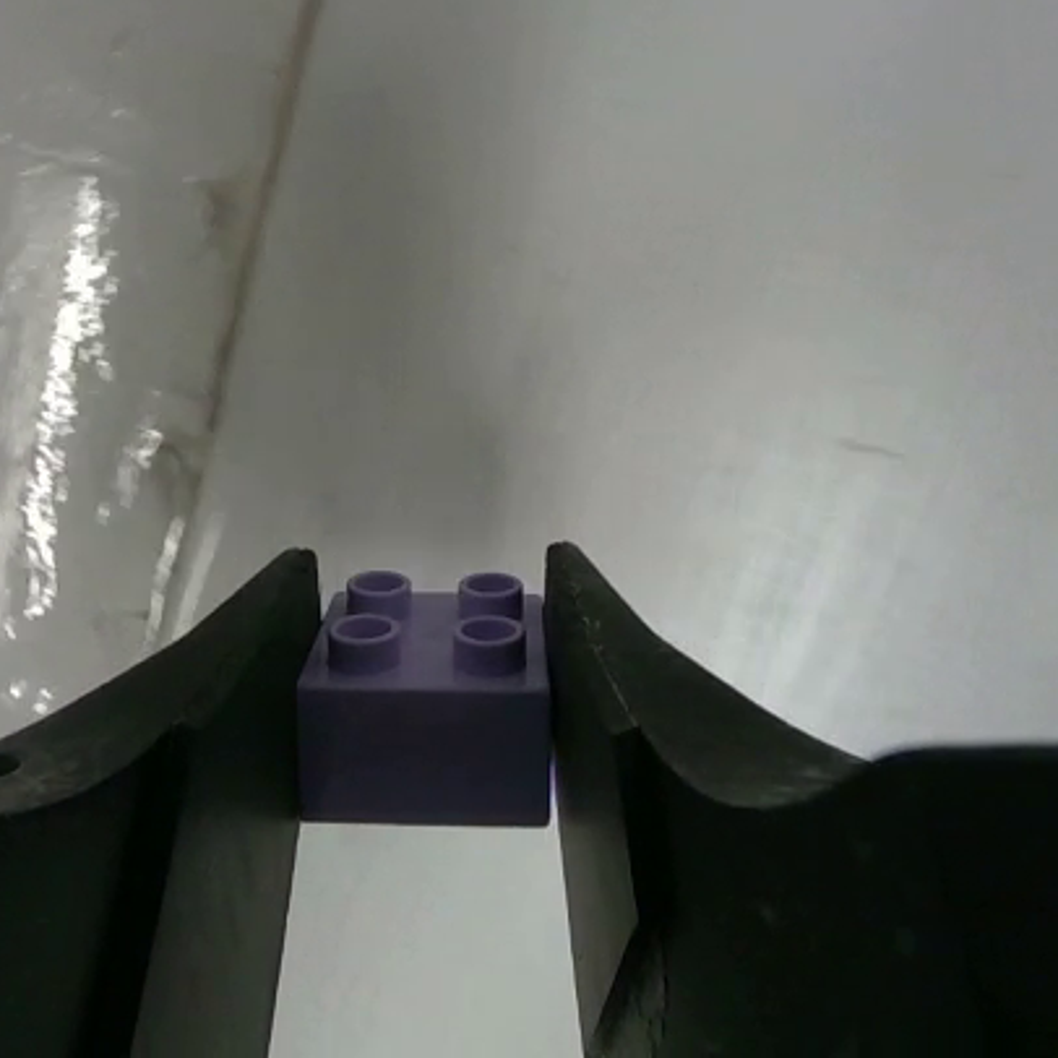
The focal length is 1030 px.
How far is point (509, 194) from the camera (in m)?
0.166
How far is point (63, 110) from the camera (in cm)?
16.4
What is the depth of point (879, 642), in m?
0.181
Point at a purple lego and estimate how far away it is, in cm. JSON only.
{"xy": [426, 686], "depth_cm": 12.1}
